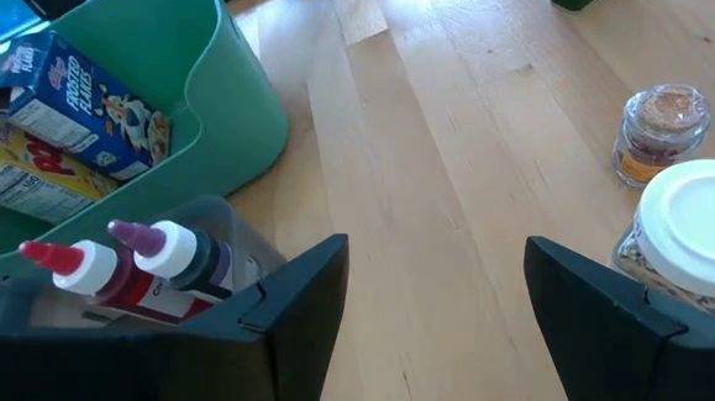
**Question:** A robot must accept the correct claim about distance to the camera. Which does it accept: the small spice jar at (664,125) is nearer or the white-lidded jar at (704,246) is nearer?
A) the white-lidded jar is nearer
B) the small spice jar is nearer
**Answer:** A

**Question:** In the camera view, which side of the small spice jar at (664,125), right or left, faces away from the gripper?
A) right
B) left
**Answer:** A

